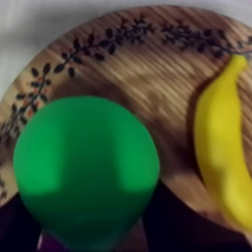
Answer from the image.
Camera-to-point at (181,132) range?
about 18.8 centimetres

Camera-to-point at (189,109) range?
about 18.3 centimetres

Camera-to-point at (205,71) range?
about 17.5 centimetres

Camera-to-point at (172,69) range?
about 17.9 centimetres

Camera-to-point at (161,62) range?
about 17.8 centimetres

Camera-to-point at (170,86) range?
about 18.2 centimetres

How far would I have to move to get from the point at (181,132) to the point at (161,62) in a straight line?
about 5.2 centimetres

